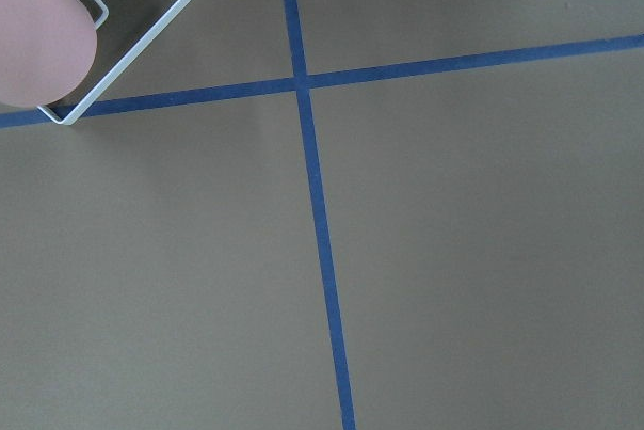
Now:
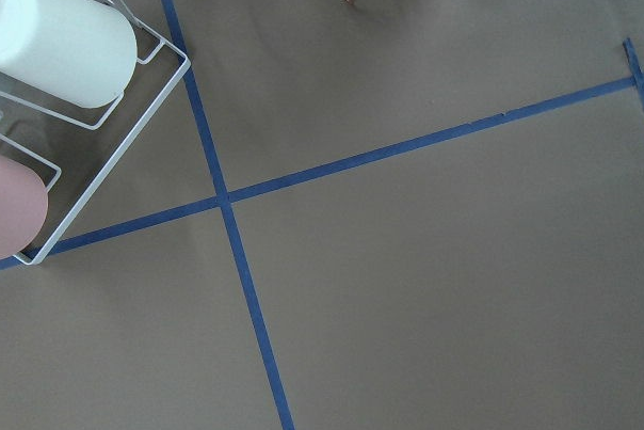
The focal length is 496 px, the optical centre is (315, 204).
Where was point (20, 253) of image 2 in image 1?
[48, 108]
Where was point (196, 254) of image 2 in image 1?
[260, 144]
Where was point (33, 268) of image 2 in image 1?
[63, 129]
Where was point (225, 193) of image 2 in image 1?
[304, 76]
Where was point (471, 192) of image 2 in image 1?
[592, 123]
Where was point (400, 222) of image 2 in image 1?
[503, 144]
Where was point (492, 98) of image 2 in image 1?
[639, 13]
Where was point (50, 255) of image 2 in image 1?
[85, 117]
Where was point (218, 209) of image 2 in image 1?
[293, 94]
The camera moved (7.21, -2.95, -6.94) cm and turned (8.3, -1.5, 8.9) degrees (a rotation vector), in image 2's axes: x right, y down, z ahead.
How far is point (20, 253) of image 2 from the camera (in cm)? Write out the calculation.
Same point in image 1: (48, 108)
Lens distortion: small
With the camera's turn undone = (48, 108) rotated by (-8.3, 1.5, -8.9) degrees = (62, 222)
Shift in x = 62 - 20 = 42 px
Pixels from centre = 62 - 315 = -253 px
Depth = (focal length * move right - pixels from centre * move ahead) / shift = (496 * 7.21 - (-253) * (-6.94)) / 42 = (3576.16 - 1755.82) / 42 = 1820.34 / 42 = 43.3 cm
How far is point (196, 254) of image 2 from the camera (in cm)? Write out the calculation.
Same point in image 1: (260, 144)
Lens distortion: small
With the camera's turn undone = (260, 144) rotated by (-8.3, 1.5, -8.9) degrees = (270, 224)
Shift in x = 270 - 196 = 74 px
Pixels from centre = 270 - 315 = -45 px
Depth = (focal length * move right - pixels from centre * move ahead) / shift = (496 * 7.21 - (-45) * (-6.94)) / 74 = (3576.16 - 312.3) / 74 = 3263.86 / 74 = 44.1 cm
